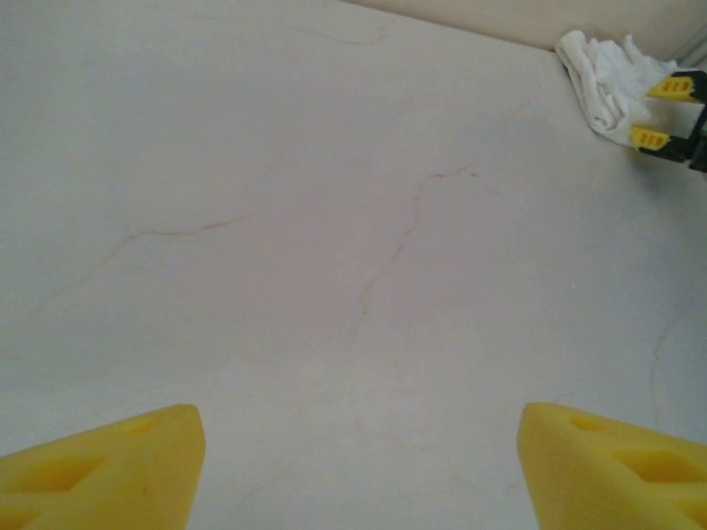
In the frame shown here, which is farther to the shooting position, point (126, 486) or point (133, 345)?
point (133, 345)

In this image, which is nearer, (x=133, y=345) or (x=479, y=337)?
(x=133, y=345)

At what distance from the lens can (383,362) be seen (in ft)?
0.943

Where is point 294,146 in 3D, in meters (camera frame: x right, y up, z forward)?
(-0.048, 0.094, 0.346)

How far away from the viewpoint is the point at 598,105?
53.9 cm

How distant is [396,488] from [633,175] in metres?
0.475

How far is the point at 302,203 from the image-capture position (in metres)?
0.323

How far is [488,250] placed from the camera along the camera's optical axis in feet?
1.220

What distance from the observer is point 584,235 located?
1.408 feet

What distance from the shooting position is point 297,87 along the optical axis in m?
0.377

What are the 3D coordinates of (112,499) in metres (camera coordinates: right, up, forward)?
(-0.035, -0.034, 0.062)

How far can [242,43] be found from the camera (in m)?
0.378

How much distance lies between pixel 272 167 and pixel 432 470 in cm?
23.7

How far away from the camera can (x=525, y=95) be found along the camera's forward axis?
1.679ft

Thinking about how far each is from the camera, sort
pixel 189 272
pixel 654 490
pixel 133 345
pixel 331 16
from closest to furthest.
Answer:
pixel 654 490 → pixel 133 345 → pixel 189 272 → pixel 331 16

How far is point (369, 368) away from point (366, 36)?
34.6 cm

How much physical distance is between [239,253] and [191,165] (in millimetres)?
76

